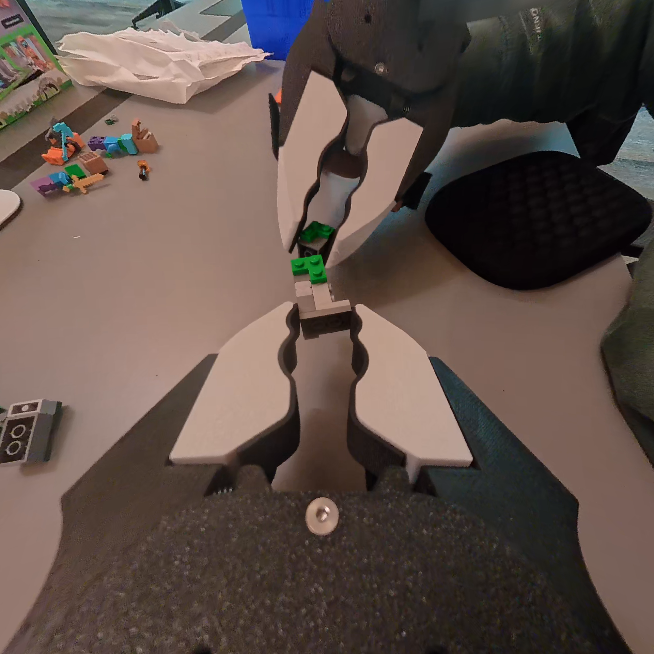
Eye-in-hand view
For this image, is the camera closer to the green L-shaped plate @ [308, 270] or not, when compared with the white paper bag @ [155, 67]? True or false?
True.
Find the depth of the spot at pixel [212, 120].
The camera sees the spot at pixel [212, 120] at a depth of 34.3 cm.
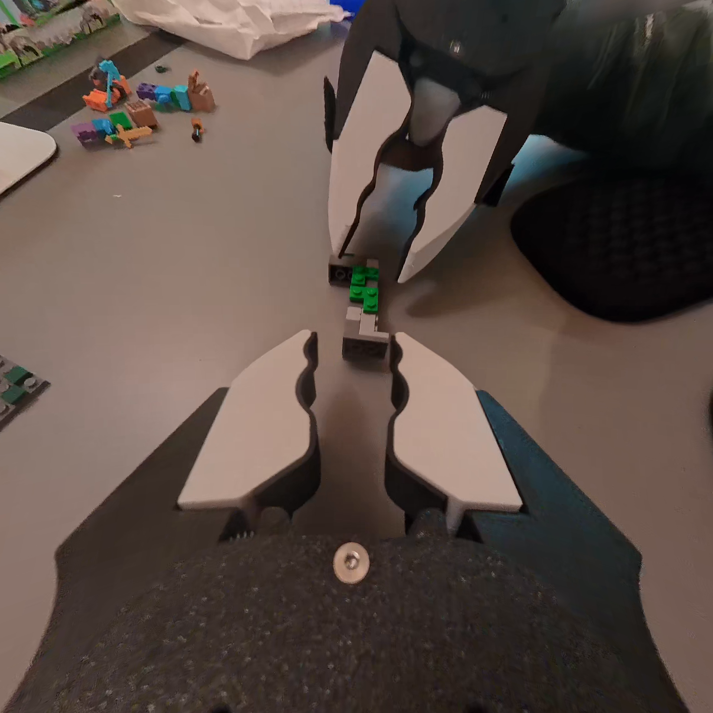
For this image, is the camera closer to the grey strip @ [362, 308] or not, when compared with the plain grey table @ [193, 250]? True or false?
True.
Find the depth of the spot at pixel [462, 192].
The camera sees the spot at pixel [462, 192] at a depth of 15.6 cm.
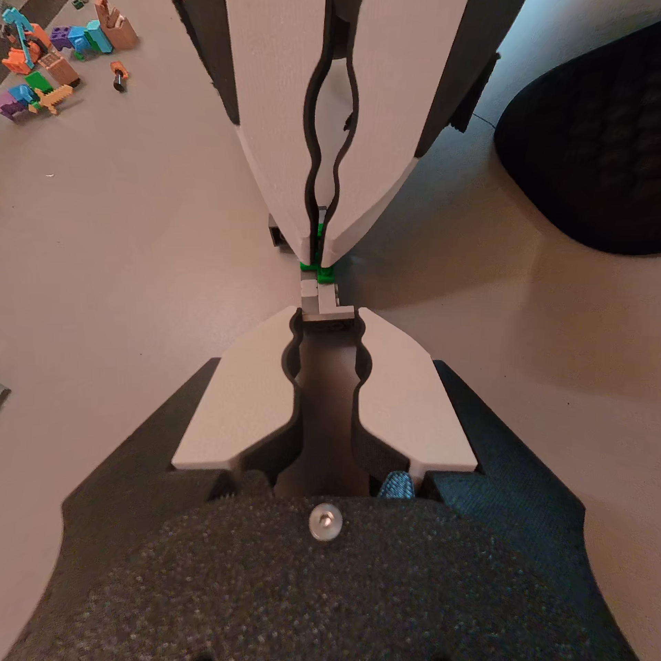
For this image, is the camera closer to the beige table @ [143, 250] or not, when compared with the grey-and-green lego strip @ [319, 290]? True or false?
False.
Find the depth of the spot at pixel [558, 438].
The camera sees the spot at pixel [558, 438] at a depth of 12.5 cm.
